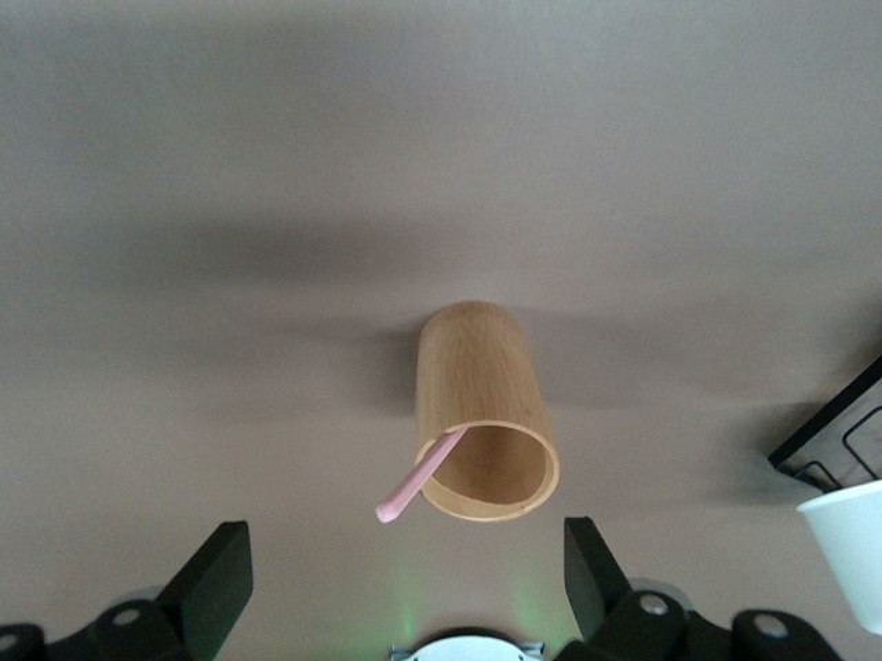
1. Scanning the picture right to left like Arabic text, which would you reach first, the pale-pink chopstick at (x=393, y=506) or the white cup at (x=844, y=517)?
the white cup
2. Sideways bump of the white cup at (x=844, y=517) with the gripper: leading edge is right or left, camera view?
right
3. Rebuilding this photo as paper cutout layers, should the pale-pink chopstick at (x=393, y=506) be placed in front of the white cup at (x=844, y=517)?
yes
